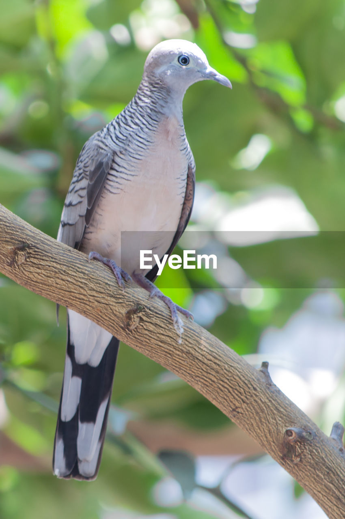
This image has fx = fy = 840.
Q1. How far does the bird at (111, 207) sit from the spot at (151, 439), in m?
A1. 0.156 metres.

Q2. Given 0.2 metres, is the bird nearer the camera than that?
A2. No.

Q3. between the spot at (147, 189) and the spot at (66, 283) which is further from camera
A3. The spot at (147, 189).

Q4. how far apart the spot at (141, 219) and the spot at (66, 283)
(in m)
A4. 0.079 metres.

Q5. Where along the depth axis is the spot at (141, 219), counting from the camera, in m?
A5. 0.382 metres.

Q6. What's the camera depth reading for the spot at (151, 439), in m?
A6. 0.472 metres.

